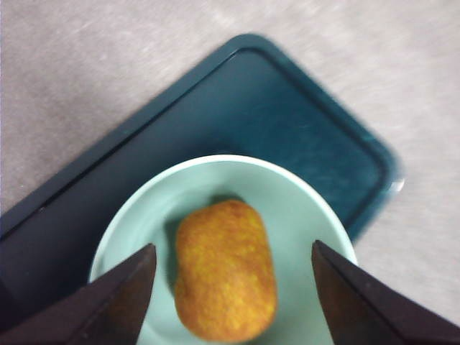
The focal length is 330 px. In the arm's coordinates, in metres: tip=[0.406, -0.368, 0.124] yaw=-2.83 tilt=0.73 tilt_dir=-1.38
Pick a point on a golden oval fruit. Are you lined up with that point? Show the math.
Golden oval fruit: pixel (226, 269)
Going straight down, the gripper lands at: (228, 262)
Offset right in the image ≈ -0.001 m
Offset up in the image ≈ -0.003 m
Image right, in the arm's axes = (cos(yaw), sin(yaw)) = (cos(-2.83), sin(-2.83)) = (-0.952, -0.307)
Image up, in the arm's axes = (-sin(yaw), cos(yaw)) = (0.307, -0.952)
Move = offset right · image right + offset up · image up = -0.001 · (-0.952, -0.307) + (-0.003) · (0.307, -0.952) = (0.000, 0.003) m
New position = tip + move = (0.406, -0.368) + (0.000, 0.003) = (0.406, -0.365) m
Distance to move = √(0.000² + 0.003²) = 0.003 m
Lined up (within 0.02 m)? 0.003 < 0.02, so yes
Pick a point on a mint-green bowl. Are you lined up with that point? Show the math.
Mint-green bowl: pixel (302, 208)
Going straight down, the gripper lands at: (228, 262)
Offset right in the image ≈ 0.041 m
Offset up in the image ≈ 0.029 m
Image right, in the arm's axes = (cos(yaw), sin(yaw)) = (cos(-2.83), sin(-2.83)) = (-0.952, -0.307)
Image up, in the arm's axes = (-sin(yaw), cos(yaw)) = (0.307, -0.952)
Move = offset right · image right + offset up · image up = 0.041 · (-0.952, -0.307) + 0.029 · (0.307, -0.952) = (-0.030, -0.040) m
New position = tip + move = (0.406, -0.368) + (-0.030, -0.040) = (0.376, -0.408) m
Distance to move = √((-0.030)² + (-0.040)²) = 0.050 m
Lined up (within 0.02 m)? 0.050 ≥ 0.02, so no
